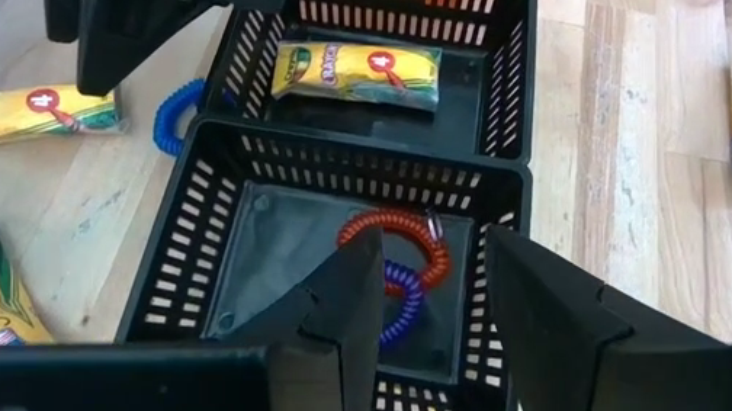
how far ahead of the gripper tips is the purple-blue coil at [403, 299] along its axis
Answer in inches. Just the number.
3.7
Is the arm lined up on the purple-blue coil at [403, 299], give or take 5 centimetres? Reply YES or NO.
NO
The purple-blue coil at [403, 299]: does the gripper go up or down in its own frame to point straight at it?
down
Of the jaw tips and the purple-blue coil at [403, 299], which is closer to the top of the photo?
the jaw tips
